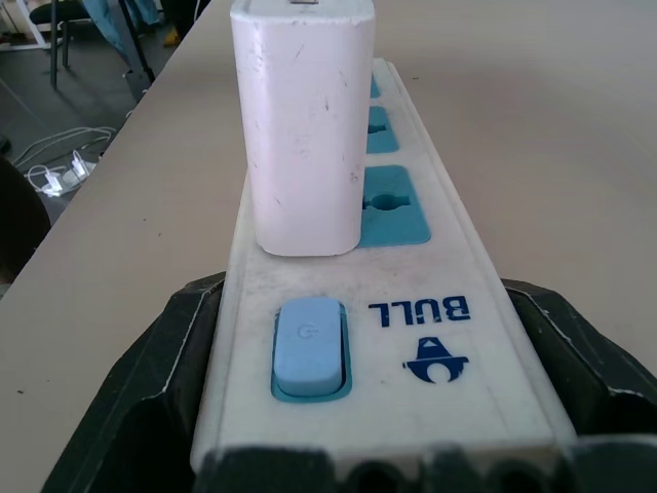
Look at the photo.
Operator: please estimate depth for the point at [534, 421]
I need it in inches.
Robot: The point at [534, 421] lies at roughly 2.4 inches from the camera.
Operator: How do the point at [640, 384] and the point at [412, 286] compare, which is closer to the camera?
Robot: Of the point at [640, 384] and the point at [412, 286], the one in front from the camera's view is the point at [640, 384].
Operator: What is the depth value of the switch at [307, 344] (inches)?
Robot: Measured from the camera, the switch at [307, 344] is 2.7 inches away.
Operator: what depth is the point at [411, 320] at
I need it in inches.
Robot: The point at [411, 320] lies at roughly 2.9 inches from the camera.
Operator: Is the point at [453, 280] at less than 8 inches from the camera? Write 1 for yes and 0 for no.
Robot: 1
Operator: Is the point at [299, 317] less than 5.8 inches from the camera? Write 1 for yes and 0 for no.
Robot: 1
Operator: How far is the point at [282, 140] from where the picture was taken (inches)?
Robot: From the look of it, the point at [282, 140] is 2.8 inches from the camera.
